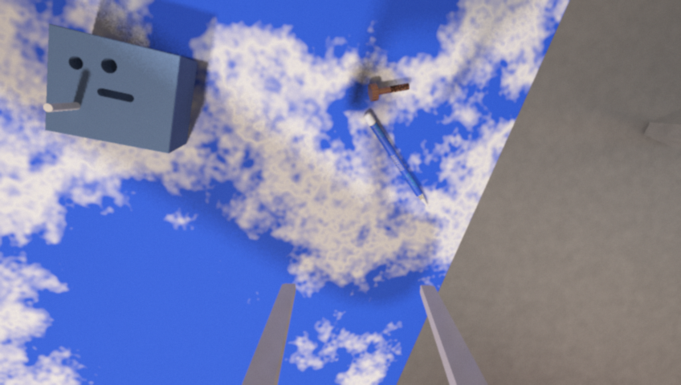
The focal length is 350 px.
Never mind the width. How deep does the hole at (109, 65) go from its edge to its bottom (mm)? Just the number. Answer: 14
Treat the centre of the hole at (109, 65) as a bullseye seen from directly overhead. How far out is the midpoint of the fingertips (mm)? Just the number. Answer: 183
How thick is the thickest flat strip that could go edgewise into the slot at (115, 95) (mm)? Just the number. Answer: 5
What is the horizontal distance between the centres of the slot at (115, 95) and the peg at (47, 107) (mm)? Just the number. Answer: 25
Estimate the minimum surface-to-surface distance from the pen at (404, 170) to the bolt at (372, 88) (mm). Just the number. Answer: 9
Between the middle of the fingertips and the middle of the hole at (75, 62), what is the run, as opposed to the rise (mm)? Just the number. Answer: 199
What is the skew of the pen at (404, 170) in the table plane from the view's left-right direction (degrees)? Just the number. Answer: 55
